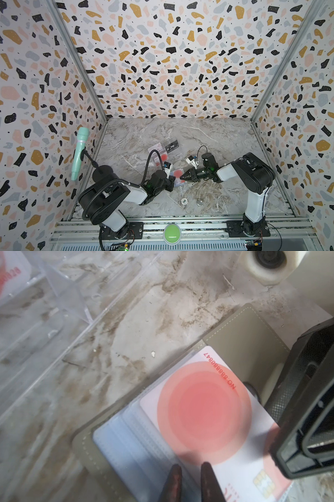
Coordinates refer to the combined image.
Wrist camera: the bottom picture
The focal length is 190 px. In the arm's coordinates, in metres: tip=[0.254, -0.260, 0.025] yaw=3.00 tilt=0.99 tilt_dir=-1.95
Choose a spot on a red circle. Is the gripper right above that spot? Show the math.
Red circle: pixel (205, 413)
Going straight down, the gripper lands at: (191, 473)
Gap right in the image ≈ 0.006 m
Gap up in the image ≈ 0.028 m
Image right, in the arm's axes = (cos(yaw), sin(yaw)) = (cos(3.00), sin(3.00)) = (-0.990, 0.141)
Image up, in the arm's axes = (-sin(yaw), cos(yaw)) = (-0.141, -0.990)
Move = gap right * image right + gap up * image up = 0.006 * (-0.990, 0.141) + 0.028 * (-0.141, -0.990) = (-0.010, -0.027) m
New position = tip + move = (0.254, -0.260) + (-0.010, -0.027) = (0.244, -0.287) m
Length of the move = sqrt((-0.010)^2 + (-0.027)^2) = 0.029 m
Lined up (within 0.02 m)? 0.029 >= 0.02, so no
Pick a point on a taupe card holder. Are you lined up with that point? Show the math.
Taupe card holder: pixel (243, 331)
Going straight down, the gripper lands at: (191, 473)
Gap right in the image ≈ 0.053 m
Gap up in the image ≈ 0.104 m
Image right, in the arm's axes = (cos(yaw), sin(yaw)) = (cos(3.00), sin(3.00)) = (-0.990, 0.141)
Image up, in the arm's axes = (-sin(yaw), cos(yaw)) = (-0.141, -0.990)
Move = gap right * image right + gap up * image up = 0.053 * (-0.990, 0.141) + 0.104 * (-0.141, -0.990) = (-0.067, -0.095) m
New position = tip + move = (0.254, -0.260) + (-0.067, -0.095) = (0.187, -0.355) m
Length of the move = sqrt((-0.067)^2 + (-0.095)^2) = 0.116 m
Lined up (within 0.02 m)? 0.116 >= 0.02, so no
